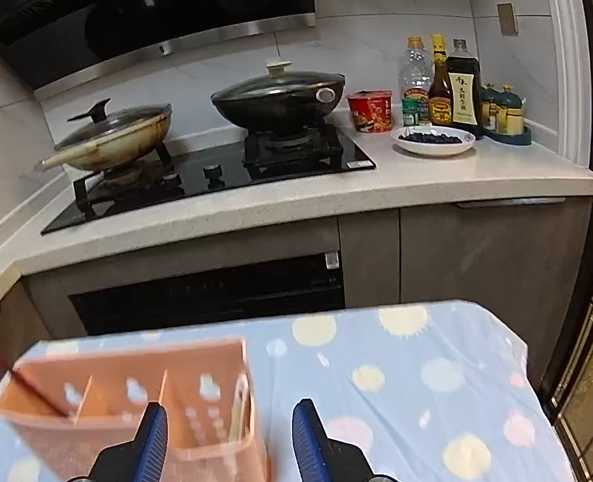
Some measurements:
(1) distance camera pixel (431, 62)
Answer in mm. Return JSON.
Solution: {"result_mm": 1049}
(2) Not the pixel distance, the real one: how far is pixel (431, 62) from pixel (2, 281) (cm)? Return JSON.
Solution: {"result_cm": 124.4}
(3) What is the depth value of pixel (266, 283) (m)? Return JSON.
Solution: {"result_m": 0.778}
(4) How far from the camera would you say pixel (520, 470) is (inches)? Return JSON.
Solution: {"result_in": 10.3}
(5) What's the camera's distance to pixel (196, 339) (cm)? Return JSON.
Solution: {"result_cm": 45.3}
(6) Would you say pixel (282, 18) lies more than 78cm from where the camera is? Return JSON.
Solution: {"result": true}
